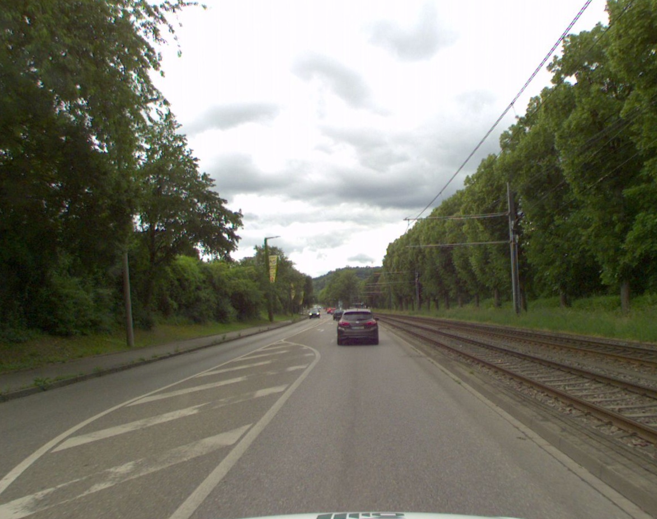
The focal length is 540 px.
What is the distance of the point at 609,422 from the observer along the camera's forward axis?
690 centimetres

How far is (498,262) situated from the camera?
42.6 meters

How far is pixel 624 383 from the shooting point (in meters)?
9.59

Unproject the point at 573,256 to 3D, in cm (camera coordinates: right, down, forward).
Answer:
(1481, -15, 3226)

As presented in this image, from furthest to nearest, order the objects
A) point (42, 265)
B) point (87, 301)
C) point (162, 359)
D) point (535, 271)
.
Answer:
point (535, 271) → point (87, 301) → point (162, 359) → point (42, 265)

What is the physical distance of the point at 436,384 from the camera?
10.5 metres

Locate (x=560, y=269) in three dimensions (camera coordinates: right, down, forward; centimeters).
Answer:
(1436, 66, 3285)

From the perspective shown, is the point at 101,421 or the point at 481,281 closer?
the point at 101,421

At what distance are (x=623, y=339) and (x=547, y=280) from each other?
22.2 metres

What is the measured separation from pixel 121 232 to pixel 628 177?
2306 centimetres

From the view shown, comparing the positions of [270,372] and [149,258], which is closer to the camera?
[270,372]

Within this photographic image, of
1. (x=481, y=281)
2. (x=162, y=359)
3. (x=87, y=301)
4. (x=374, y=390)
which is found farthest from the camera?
(x=481, y=281)

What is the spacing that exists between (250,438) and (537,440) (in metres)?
3.36

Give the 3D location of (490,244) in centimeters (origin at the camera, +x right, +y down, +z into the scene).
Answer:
(1288, -108, 4260)

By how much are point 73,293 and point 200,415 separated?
1821 cm

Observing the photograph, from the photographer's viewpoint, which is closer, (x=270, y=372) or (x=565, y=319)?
(x=270, y=372)

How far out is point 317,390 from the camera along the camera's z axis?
10189mm

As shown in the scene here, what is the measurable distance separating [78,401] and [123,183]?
8.01 meters

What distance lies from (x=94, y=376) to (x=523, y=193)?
2889cm

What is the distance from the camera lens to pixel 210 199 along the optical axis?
31669mm

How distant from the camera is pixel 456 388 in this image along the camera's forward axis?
390 inches

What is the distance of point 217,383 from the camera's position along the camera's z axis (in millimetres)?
11789

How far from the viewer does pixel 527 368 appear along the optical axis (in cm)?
1333
